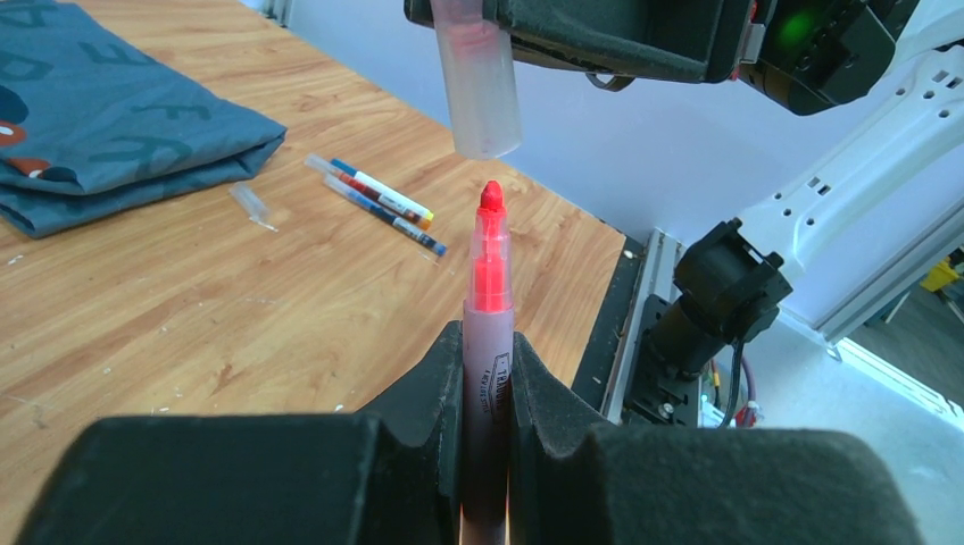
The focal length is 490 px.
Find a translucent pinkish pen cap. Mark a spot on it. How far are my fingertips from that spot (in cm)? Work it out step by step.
Where the fingertips would meet: pixel (488, 339), depth ≈ 14.9 cm
Translucent pinkish pen cap: pixel (473, 40), depth ≈ 8.0 cm
Forward = object depth − fingertip depth = 8.0 − 14.9 = -6.9 cm
Right of the fingertips ≈ -0.2 cm
Down from the fingertips ≈ -5.7 cm
Distance = √(forward² + right² + down²) = √((-6.9)² + (-0.2)² + (-5.7)²) = 9.0 cm
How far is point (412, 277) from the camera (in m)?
0.443
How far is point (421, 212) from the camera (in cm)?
50.5
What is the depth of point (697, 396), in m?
0.477
